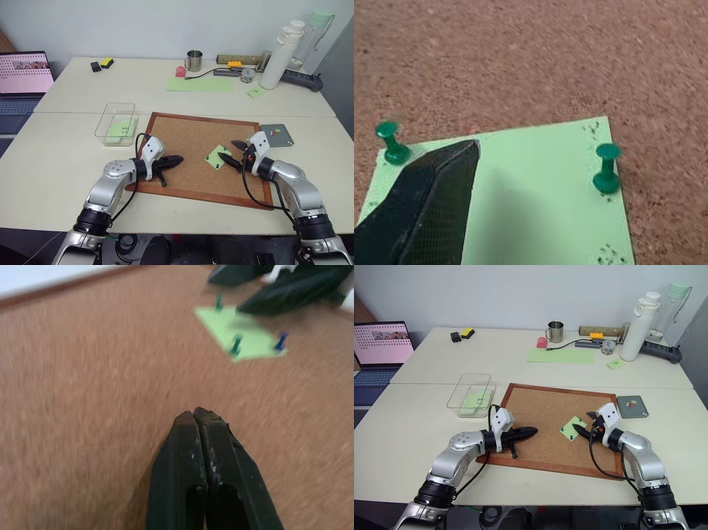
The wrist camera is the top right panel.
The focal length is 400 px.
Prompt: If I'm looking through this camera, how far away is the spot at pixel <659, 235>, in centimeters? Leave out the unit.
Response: 10.2

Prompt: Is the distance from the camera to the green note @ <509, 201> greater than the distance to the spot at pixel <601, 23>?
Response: nope

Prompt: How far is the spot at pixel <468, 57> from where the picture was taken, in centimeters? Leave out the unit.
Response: 16.1

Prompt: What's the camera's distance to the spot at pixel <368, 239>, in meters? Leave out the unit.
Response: 0.067

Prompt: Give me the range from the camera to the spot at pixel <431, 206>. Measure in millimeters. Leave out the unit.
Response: 76

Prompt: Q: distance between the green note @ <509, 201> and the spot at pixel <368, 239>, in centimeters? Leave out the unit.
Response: 5.3

